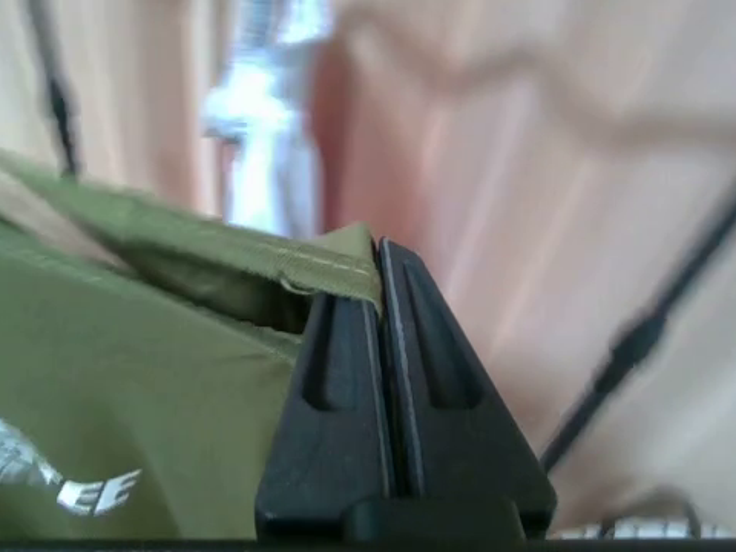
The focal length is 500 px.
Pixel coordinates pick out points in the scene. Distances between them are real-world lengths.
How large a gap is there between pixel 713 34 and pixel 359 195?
381mm

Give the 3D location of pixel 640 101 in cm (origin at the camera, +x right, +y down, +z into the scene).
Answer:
(25.1, -16.1, 47.5)

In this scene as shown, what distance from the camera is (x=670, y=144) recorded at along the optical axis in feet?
1.631

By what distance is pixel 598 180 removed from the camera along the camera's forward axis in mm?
538

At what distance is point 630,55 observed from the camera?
449mm

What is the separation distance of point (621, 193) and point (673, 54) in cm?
14.6

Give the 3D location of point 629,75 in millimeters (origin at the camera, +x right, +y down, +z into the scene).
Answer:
(235, -180, 460)

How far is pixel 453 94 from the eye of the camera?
1.692 ft

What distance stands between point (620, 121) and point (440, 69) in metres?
0.179

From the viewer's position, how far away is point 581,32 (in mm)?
445

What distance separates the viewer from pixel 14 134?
2.757ft

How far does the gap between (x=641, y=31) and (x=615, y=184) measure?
156 mm

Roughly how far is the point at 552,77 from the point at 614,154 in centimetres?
10.5

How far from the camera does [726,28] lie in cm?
41.8

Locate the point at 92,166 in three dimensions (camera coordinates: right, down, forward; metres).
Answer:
(-0.500, -0.199, 0.868)

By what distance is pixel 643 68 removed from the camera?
1.489 ft

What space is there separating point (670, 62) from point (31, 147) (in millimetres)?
969

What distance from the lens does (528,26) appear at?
45.4cm
